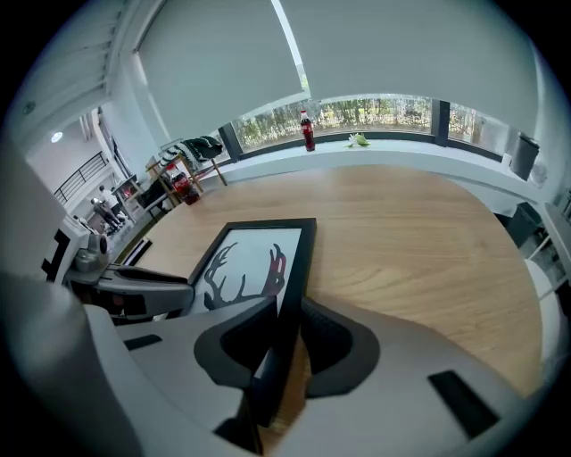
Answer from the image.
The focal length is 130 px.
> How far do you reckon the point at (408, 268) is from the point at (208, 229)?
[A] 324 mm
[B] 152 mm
[A]
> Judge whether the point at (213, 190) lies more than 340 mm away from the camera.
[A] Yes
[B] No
[A]
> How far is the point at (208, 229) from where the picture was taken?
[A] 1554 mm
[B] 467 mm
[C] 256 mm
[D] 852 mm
[C]
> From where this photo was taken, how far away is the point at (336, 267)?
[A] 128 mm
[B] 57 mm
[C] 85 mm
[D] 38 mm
[A]
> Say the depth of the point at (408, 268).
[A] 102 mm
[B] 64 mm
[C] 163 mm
[A]
